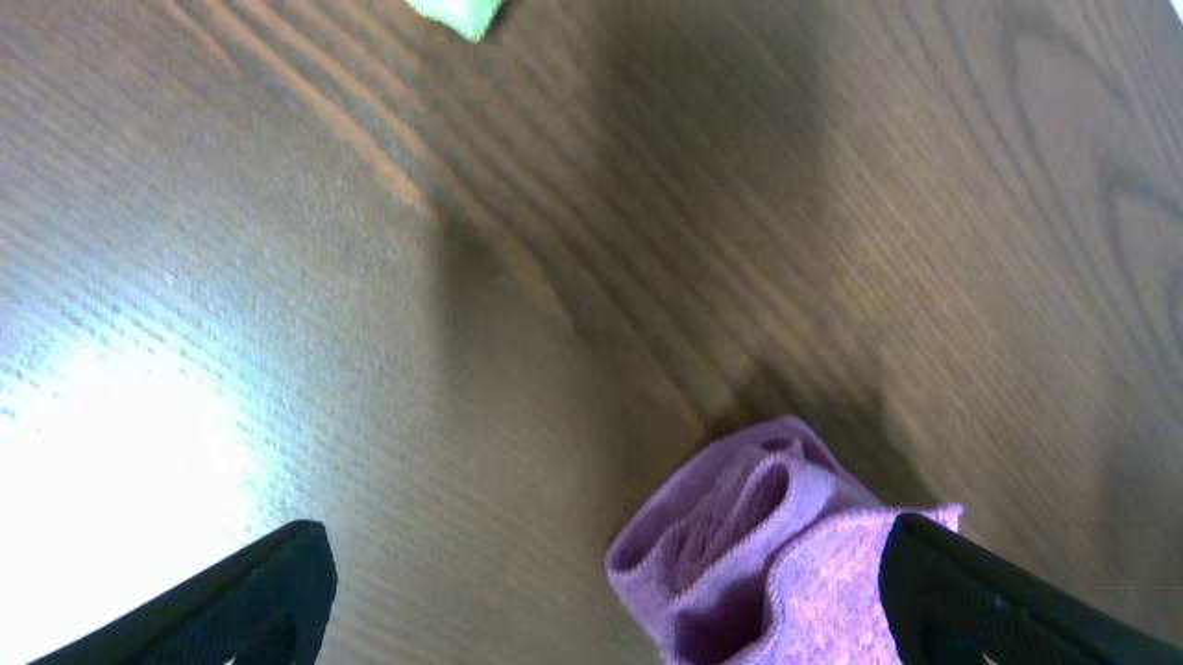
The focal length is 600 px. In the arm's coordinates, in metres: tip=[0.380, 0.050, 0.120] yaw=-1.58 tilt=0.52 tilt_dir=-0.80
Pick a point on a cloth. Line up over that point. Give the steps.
Cloth: at (745, 553)
Spot straight below the gripper: (456, 391)
Gap right in the picture ~ 0.089 m
Gap up in the picture ~ -0.052 m
Picture right, in the arm's axes = (cos(yaw), sin(yaw)) = (cos(-1.58), sin(-1.58)) = (-0.009, -1.000)
Picture up, in the arm's axes = (-sin(yaw), cos(yaw)) = (1.000, -0.009)
Move = gap right * picture right + gap up * picture up = 0.089 * (-0.009, -1.000) + (-0.052) * (1.000, -0.009) = (-0.053, -0.089) m
Goal = tip + move = (0.380, 0.050) + (-0.053, -0.089) = (0.327, -0.039) m
Distance to move = sqrt((-0.053)**2 + (-0.089)**2) = 0.104 m
Lined up before the move (within 0.02 m)? 0.104 >= 0.02, so no
